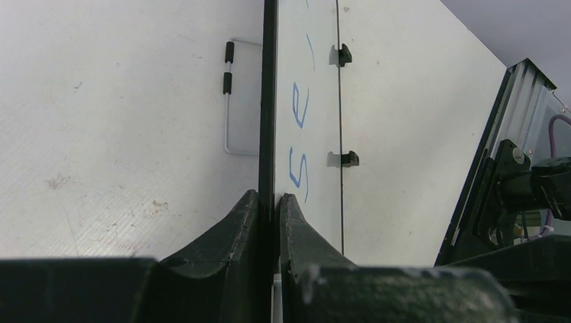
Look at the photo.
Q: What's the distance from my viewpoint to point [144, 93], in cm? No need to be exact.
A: 37
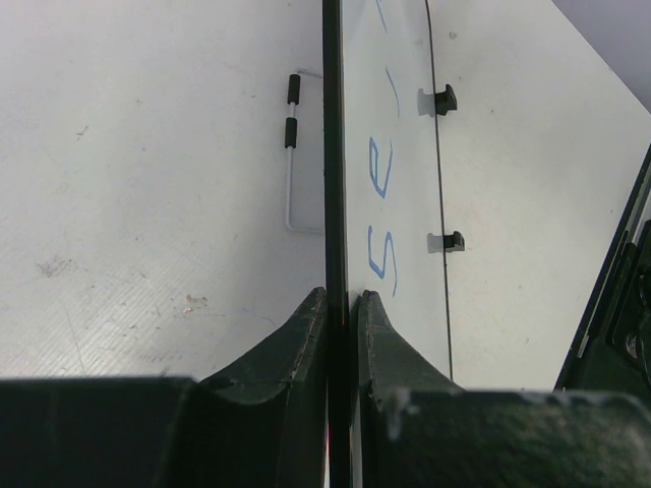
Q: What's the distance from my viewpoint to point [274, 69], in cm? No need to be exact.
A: 41
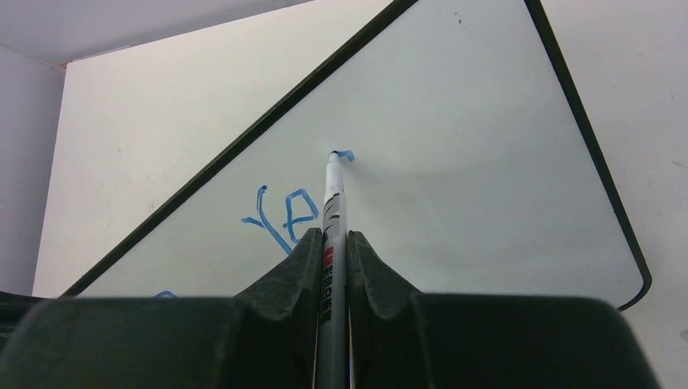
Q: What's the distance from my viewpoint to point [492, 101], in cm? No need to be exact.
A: 17
